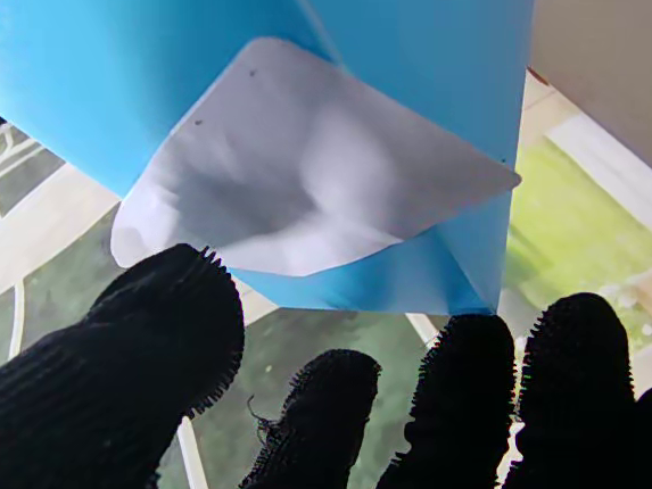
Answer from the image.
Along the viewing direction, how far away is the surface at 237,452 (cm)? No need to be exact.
About 46 centimetres
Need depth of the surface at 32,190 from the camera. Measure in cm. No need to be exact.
About 77 centimetres
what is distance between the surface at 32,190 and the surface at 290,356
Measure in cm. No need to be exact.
About 46 centimetres
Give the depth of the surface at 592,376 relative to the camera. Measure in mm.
About 109 millimetres
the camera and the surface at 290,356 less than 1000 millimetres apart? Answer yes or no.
Yes
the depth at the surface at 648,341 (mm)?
About 392 millimetres
